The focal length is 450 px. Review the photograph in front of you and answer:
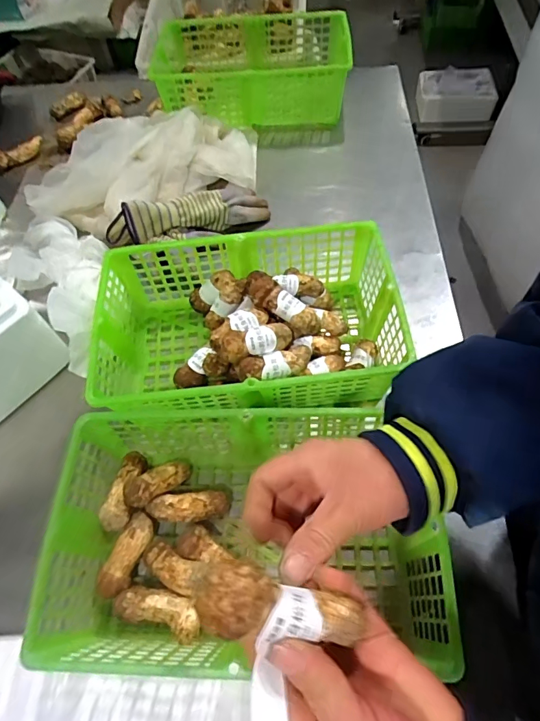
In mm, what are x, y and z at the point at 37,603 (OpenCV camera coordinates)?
(-195, 205, 375)

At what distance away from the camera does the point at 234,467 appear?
20.05 inches

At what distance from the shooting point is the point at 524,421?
26.1cm

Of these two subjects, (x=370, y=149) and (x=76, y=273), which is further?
(x=370, y=149)

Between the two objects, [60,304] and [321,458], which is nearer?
[321,458]

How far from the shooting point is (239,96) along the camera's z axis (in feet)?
2.492

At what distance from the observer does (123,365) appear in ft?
1.782

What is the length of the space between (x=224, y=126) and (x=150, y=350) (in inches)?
16.54

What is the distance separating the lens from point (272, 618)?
21.3 cm

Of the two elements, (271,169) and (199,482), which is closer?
(199,482)

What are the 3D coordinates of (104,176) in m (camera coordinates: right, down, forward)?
(-0.245, -0.272, 0.660)

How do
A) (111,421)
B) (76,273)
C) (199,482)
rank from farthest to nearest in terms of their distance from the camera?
(76,273) → (199,482) → (111,421)

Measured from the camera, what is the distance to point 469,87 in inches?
65.47

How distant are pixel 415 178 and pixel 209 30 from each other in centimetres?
47.7

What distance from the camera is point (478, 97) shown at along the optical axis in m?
1.666

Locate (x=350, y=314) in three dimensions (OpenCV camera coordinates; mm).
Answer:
(111, -63, 614)

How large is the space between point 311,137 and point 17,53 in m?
1.823

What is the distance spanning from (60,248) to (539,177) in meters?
1.136

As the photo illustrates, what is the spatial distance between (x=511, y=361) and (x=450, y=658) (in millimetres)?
232

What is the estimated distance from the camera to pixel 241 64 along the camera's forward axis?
33.77 inches

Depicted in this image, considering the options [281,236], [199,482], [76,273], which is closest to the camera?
[199,482]

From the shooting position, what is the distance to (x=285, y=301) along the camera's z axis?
513 mm

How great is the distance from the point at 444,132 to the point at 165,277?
1.508 m
